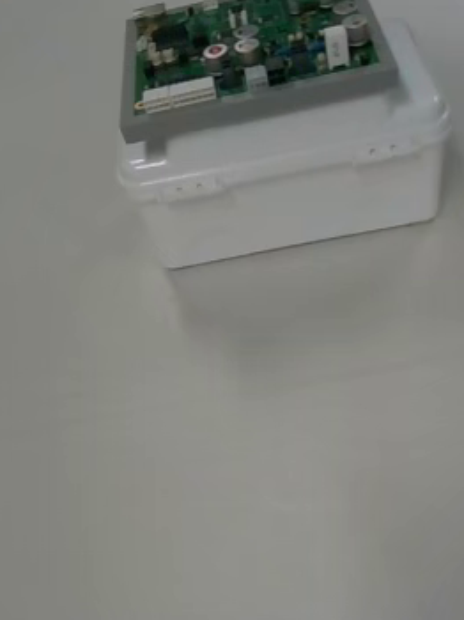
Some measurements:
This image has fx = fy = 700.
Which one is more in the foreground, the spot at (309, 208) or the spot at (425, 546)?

Between the spot at (425, 546) and the spot at (309, 208), the nearer to the camera turns out to be the spot at (425, 546).

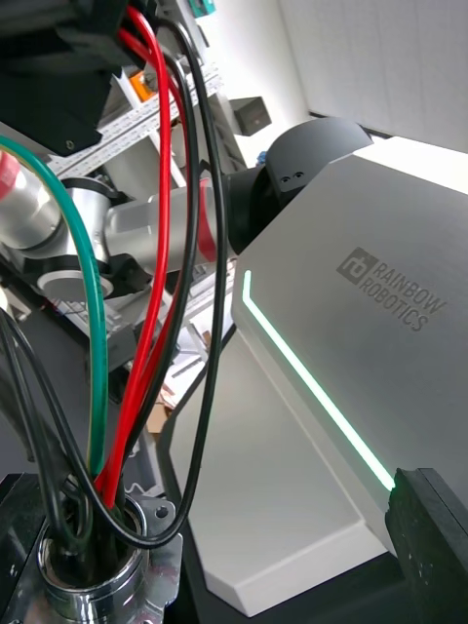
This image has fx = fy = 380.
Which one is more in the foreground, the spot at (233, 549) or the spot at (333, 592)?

Between the spot at (333, 592) and the spot at (233, 549), the nearer to the camera turns out to be the spot at (333, 592).

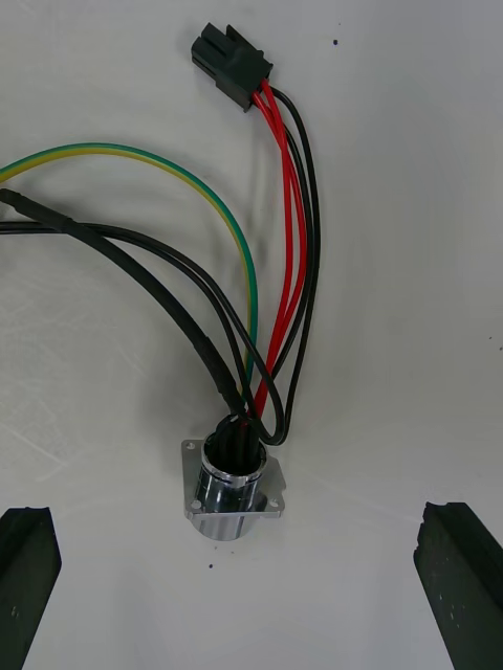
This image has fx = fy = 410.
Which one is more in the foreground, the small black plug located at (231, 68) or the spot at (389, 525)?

Between the spot at (389, 525) and the small black plug located at (231, 68), the nearer to the camera turns out to be the small black plug located at (231, 68).

